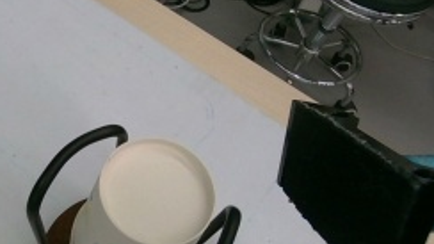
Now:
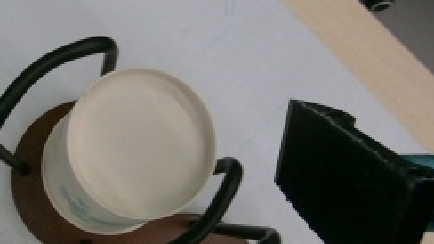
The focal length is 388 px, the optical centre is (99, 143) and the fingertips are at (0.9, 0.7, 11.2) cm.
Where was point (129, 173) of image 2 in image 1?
[150, 216]
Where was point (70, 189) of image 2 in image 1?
[103, 240]
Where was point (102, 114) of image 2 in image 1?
[122, 173]
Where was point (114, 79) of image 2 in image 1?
[129, 147]
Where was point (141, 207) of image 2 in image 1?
[163, 241]
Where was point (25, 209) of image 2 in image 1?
out of view
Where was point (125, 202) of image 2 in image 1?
[150, 238]
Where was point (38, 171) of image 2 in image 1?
out of view
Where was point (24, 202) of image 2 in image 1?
out of view
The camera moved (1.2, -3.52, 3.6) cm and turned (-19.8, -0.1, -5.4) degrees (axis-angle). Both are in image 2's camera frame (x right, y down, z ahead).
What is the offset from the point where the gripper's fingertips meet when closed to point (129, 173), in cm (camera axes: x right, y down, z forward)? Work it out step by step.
In image 1: (150, 216)
Lens distortion: small
Corrected for the turn = (150, 216) rotated by (19.8, 0.1, 5.4) degrees = (150, 85)
Parallax in y = 85 - 173 = -88 px
Pixels from centre = 85 - 143 = -58 px
Depth = (focal length · move down - pixels from centre · move ahead) / parallax = (388 · (-3.52) - (-58) · 3.6) / (-88) = (-1365.76 - (-208.8)) / (-88) = -1156.96 / (-88) = 13.1 cm
Right of the camera = (x - centre x) · depth / focal length = (129 - 99) · 13.1 / 388 = 1.0 cm
Down from the camera = (y - centre y) · depth / focal length = (173 - 143) · 13.1 / 388 = 1.0 cm
From the fingertips = (right, down, depth) - fingertips = (1.0, 1.0, 13.1) - (0.9, 0.7, 11.2) = (0.1, 0.3, 1.9) cm
Between the fingers? no
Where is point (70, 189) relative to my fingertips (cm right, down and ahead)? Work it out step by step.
In image 1: (103, 240)
Lens distortion: small
Corrected for the turn = (103, 240) rotated by (19.8, 0.1, 5.4) degrees = (101, 104)
Parallax in y = 104 - 189 = -85 px
Pixels from centre = 104 - 143 = -39 px
Depth = (focal length · move down - pixels from centre · move ahead) / parallax = (388 · (-3.52) - (-39) · 3.6) / (-85) = (-1365.76 - (-140.4)) / (-85) = -1225.36 / (-85) = 14.4 cm
Right of the camera = (x - centre x) · depth / focal length = (70 - 99) · 14.4 / 388 = -1.1 cm
Down from the camera = (y - centre y) · depth / focal length = (189 - 143) · 14.4 / 388 = 1.7 cm
From the fingertips = (right, down, depth) - fingertips = (-1.1, 1.7, 14.4) - (0.9, 0.7, 11.2) = (-2.0, 1.0, 3.2) cm
Between the fingers? no
